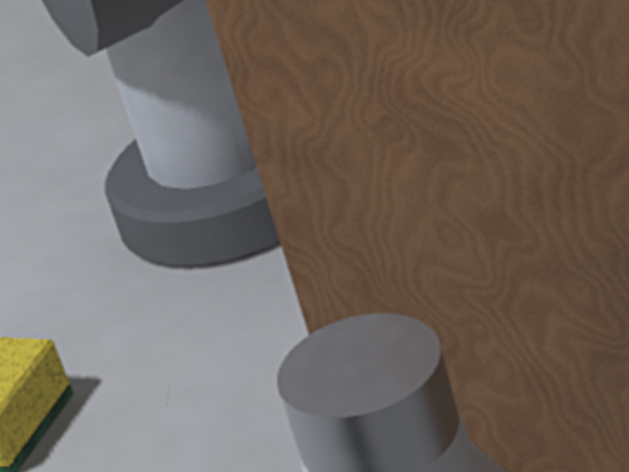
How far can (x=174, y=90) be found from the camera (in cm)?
95.3

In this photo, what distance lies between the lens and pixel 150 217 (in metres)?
0.97

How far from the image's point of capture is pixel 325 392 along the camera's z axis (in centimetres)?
33.2

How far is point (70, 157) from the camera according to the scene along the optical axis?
1127mm

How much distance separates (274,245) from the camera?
983 millimetres

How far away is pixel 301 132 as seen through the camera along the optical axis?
481 millimetres
